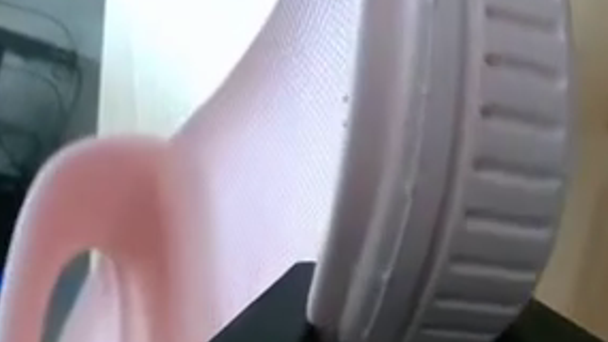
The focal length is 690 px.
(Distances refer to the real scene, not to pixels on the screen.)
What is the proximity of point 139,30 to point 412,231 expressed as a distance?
10.19 inches

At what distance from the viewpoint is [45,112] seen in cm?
300.2

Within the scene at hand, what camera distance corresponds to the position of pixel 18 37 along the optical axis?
117.23 inches

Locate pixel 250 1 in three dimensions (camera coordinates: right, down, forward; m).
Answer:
(-0.019, -0.060, 0.247)

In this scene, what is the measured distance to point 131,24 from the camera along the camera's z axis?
318 mm

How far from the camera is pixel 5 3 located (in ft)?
12.22

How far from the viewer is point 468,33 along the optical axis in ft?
0.24

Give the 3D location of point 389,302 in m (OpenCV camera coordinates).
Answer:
(0.010, 0.015, 0.077)

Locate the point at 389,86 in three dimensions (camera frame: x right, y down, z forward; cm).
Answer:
(0.9, -0.9, 7.4)

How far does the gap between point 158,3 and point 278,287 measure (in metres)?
0.23

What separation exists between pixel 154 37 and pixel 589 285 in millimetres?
212

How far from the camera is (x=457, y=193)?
7.4 centimetres

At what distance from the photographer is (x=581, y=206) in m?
0.30

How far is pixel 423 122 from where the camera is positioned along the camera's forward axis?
7.3 cm

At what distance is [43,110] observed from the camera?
299.9 cm

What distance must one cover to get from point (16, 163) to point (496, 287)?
311.8 cm
